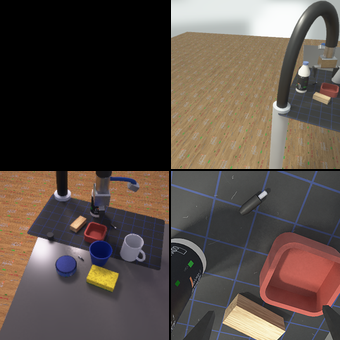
Estimate depth: the plug seen at (252, 203). Give it in m.
Answer: 0.203 metres.
Find the distance between the block seen at (254, 320) and the camera. Give it in m.
Answer: 0.256 metres.
what is distance of the tray seen at (303, 274) to the camera
Give it in m.
Answer: 0.252 metres.
